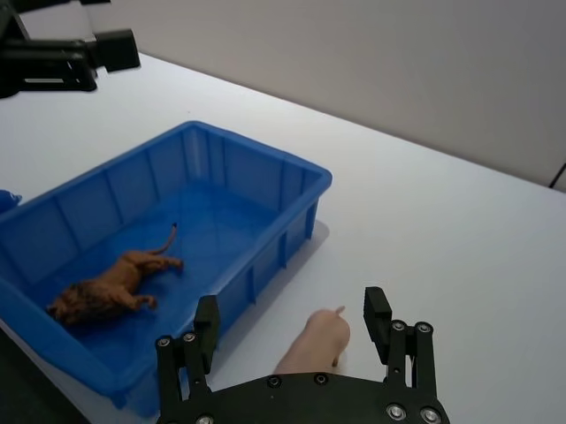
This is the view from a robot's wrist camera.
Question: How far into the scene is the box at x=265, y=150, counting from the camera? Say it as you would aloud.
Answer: thirty-five centimetres

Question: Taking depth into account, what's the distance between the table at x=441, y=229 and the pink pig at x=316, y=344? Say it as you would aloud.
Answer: twenty-three centimetres

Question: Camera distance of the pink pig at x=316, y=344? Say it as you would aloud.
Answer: twenty-two centimetres

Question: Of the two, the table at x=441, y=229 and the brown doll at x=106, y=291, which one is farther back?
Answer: the table

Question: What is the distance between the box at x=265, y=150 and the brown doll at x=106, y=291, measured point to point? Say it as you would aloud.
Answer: nineteen centimetres

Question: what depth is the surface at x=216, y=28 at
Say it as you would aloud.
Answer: sixty-four centimetres

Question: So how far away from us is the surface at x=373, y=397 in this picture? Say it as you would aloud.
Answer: ten centimetres

